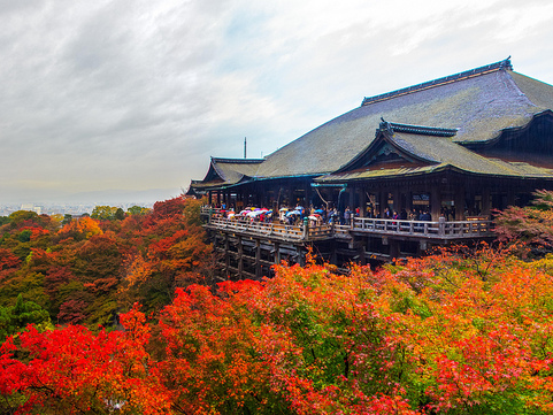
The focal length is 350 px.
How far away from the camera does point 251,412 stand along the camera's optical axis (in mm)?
8562

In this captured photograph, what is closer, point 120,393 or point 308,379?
point 308,379

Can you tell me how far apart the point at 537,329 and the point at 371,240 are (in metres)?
12.7

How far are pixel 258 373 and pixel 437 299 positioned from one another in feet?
17.6

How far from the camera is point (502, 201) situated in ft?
57.4

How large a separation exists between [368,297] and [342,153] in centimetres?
2016

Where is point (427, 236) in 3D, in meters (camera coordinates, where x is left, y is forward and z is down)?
(-6.47, 14.46, 1.23)

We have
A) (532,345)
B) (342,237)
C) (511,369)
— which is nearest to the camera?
(511,369)

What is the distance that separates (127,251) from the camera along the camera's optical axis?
30824 millimetres

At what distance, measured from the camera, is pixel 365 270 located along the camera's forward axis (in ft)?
39.9

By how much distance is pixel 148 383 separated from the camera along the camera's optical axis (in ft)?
32.1

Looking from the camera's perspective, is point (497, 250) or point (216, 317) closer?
point (216, 317)

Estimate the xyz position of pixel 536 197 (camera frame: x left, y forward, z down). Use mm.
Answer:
(-13977, 17703, -554)

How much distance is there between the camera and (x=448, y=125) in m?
23.2

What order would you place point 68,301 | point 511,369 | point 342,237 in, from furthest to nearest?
point 68,301 → point 342,237 → point 511,369

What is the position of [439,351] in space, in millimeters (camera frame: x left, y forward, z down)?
(-3044, 6262, 2675)

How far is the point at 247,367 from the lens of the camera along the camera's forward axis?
8442 mm

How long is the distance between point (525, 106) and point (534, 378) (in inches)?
831

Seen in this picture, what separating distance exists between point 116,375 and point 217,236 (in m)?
21.5

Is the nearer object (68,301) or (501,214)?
(501,214)

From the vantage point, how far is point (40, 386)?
10627 mm

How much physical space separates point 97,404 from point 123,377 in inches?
31.9

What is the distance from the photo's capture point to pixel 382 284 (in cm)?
1038
